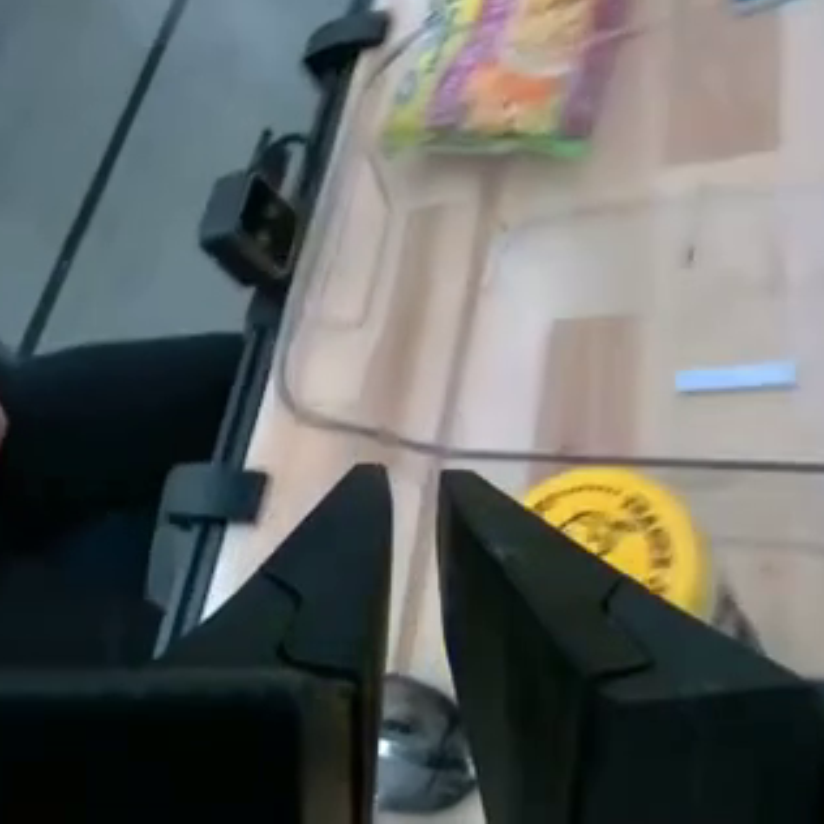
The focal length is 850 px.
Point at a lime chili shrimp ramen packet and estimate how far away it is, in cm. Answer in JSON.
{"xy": [520, 37], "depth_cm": 39.6}
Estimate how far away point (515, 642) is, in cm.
7.3
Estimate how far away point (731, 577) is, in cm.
27.4
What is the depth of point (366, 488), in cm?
9.6
